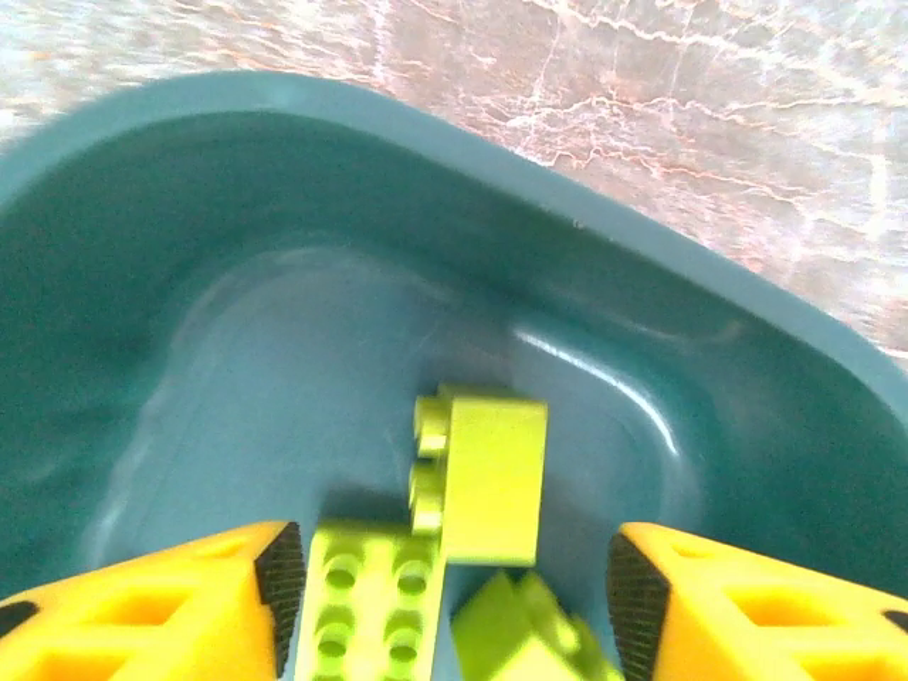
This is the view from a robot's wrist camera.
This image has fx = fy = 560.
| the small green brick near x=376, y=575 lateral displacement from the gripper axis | left: 1.8 centimetres |
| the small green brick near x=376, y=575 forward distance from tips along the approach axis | 2.2 centimetres |
